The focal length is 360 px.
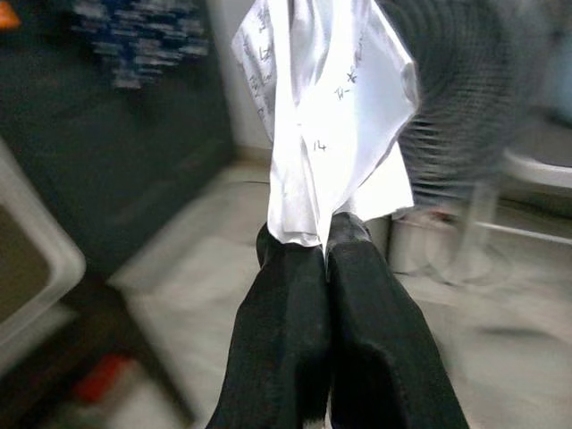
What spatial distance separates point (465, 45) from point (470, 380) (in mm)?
763

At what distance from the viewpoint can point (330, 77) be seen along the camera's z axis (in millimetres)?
96

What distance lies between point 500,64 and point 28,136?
0.938 meters

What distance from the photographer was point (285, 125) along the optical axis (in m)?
0.087

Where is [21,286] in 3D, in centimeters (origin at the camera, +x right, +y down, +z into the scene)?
(-27.0, 7.7, 37.4)

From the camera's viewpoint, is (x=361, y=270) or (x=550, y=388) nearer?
(x=361, y=270)

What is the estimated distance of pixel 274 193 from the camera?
0.079 meters

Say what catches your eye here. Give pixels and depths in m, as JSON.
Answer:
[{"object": "thin crumpled white scrap", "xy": [327, 116], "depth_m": 0.093}]

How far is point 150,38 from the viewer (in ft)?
3.106

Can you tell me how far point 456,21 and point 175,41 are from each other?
0.902 m

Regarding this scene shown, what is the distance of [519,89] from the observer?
324mm

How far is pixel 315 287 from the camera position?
0.066m

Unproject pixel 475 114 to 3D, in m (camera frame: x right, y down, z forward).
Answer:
(0.181, -0.092, 0.342)

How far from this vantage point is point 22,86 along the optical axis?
31.88 inches

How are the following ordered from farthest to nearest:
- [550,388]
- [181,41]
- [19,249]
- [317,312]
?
[181,41]
[550,388]
[19,249]
[317,312]

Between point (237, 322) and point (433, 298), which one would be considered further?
point (433, 298)

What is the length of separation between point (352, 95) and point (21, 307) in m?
0.424

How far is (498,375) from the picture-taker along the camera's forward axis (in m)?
0.813
